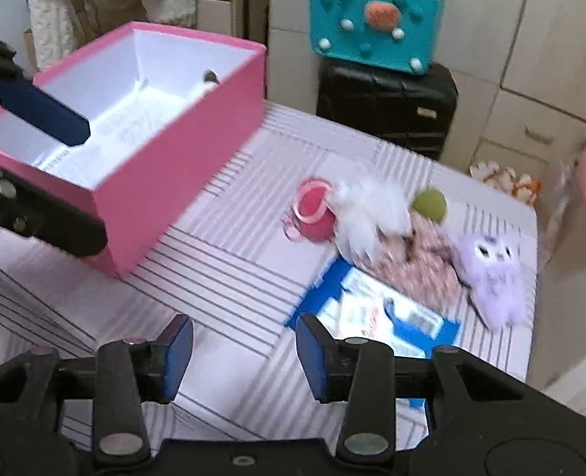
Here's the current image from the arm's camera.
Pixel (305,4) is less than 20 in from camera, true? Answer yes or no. No
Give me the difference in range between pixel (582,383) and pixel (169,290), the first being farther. 16.9 in
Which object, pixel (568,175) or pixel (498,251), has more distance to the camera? Pixel (568,175)
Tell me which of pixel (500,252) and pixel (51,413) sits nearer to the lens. Pixel (51,413)
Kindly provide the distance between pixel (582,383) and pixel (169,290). 37.6 in
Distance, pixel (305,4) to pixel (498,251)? 36.9 in
